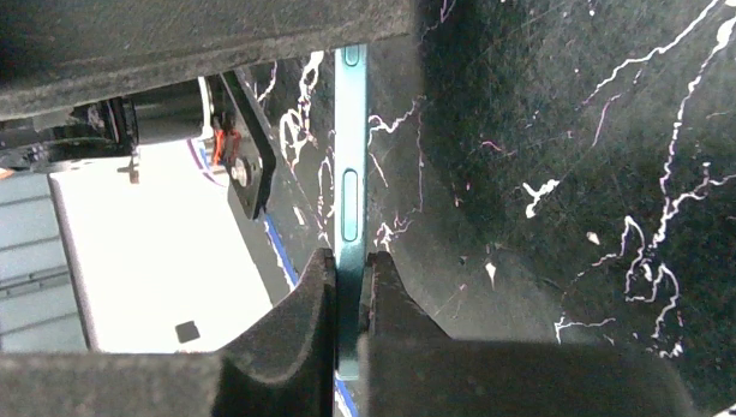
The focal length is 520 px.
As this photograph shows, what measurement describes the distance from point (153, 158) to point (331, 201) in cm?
56.6

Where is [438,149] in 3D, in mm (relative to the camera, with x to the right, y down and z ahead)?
(24, -20, 177)

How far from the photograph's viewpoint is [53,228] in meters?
2.261

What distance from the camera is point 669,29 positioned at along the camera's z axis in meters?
0.103

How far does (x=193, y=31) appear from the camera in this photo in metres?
0.088

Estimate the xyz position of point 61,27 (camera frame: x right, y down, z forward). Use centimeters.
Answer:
(-4.9, -2.9, 8.3)

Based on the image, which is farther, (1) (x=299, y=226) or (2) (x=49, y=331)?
(2) (x=49, y=331)

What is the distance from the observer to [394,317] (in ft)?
0.305

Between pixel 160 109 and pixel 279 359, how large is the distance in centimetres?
31.6

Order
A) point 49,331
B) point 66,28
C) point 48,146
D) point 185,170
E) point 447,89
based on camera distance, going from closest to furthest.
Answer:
point 66,28
point 447,89
point 48,146
point 185,170
point 49,331

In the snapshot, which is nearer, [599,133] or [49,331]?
[599,133]

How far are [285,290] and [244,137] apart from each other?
0.346 ft

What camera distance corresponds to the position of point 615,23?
0.369ft

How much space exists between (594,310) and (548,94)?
0.190 feet

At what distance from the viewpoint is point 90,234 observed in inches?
85.54

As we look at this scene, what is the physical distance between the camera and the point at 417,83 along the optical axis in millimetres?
179

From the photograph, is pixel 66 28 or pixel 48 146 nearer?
pixel 66 28

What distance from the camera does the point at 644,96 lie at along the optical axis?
111mm

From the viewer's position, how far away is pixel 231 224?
1.447ft

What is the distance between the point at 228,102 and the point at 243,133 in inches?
1.14

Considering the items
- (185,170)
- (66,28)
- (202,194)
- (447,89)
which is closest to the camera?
(66,28)

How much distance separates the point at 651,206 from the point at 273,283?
0.963ft

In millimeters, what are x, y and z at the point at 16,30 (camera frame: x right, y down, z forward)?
(-55, -28, 82)
